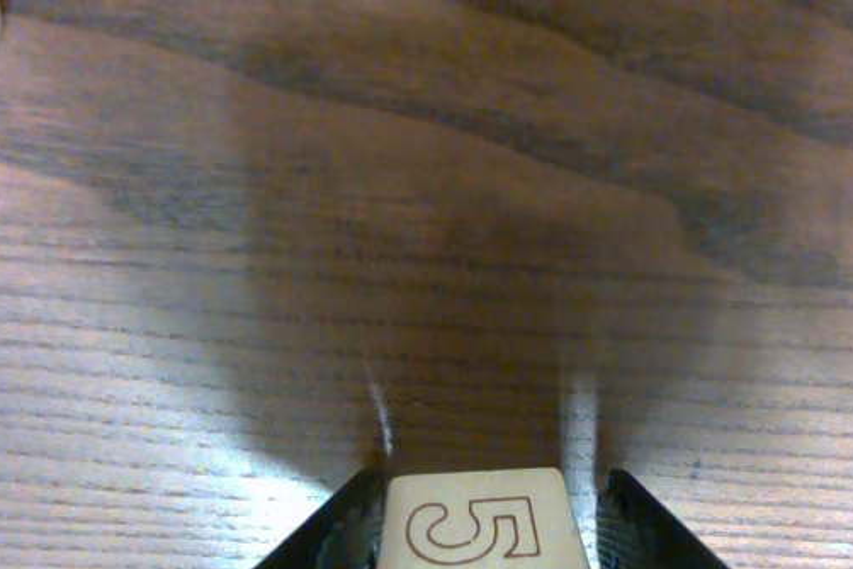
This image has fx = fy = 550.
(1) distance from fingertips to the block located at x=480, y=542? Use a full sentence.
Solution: The gap between the jaw tips and the block located at x=480, y=542 is about 1.6 centimetres.
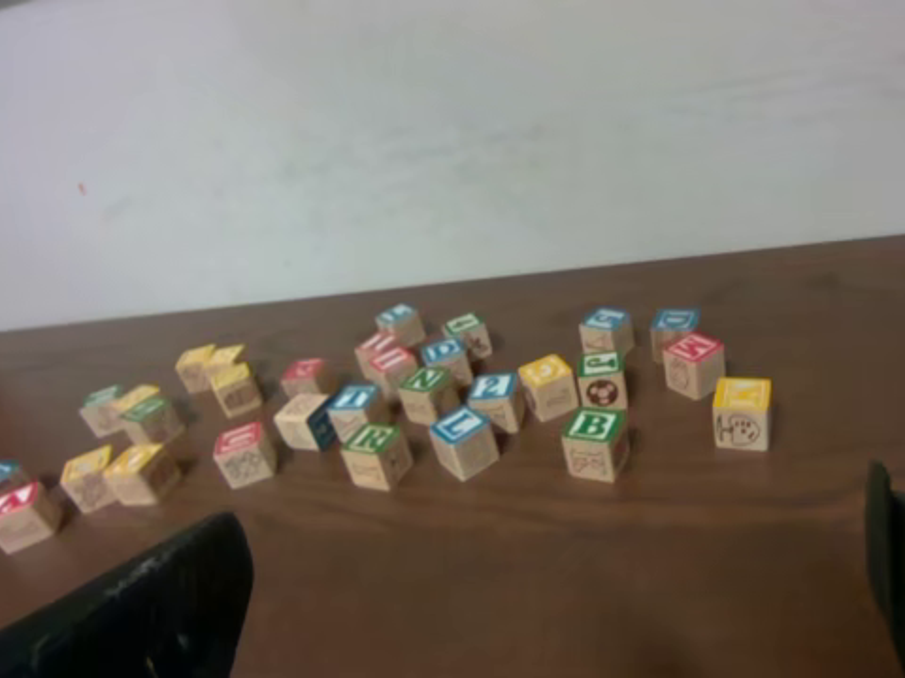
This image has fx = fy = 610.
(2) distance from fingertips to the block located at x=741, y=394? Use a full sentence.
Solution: The gap between the jaw tips and the block located at x=741, y=394 is about 28.7 centimetres.
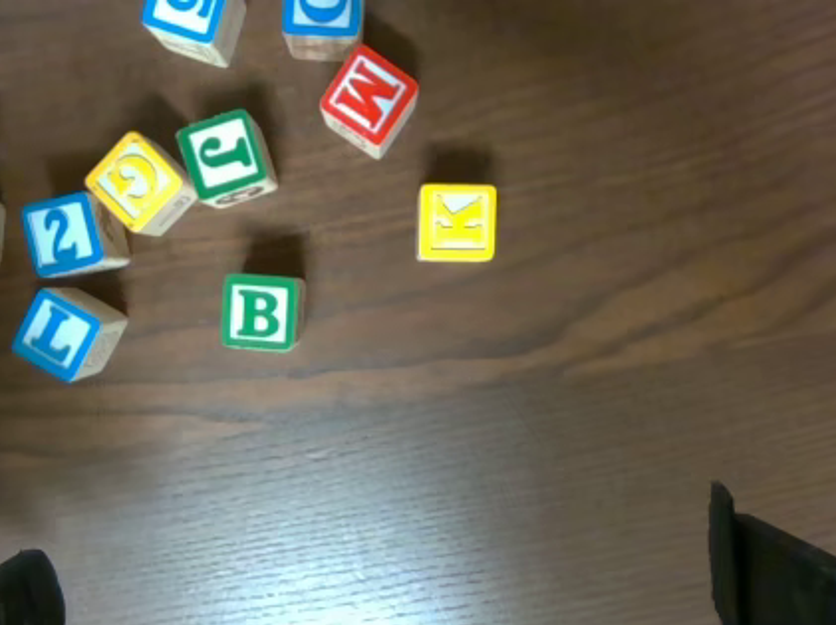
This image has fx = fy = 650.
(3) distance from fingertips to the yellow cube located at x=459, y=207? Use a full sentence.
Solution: The gap between the jaw tips and the yellow cube located at x=459, y=207 is about 19.4 centimetres.
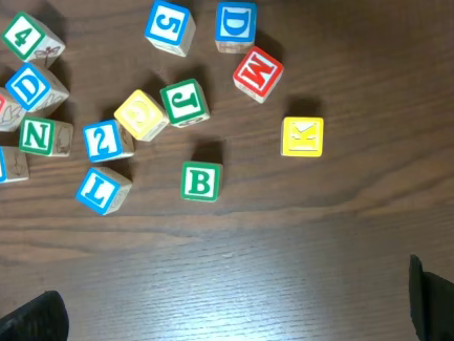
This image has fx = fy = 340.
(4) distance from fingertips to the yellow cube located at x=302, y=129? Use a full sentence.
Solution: The gap between the jaw tips and the yellow cube located at x=302, y=129 is about 19.7 centimetres.
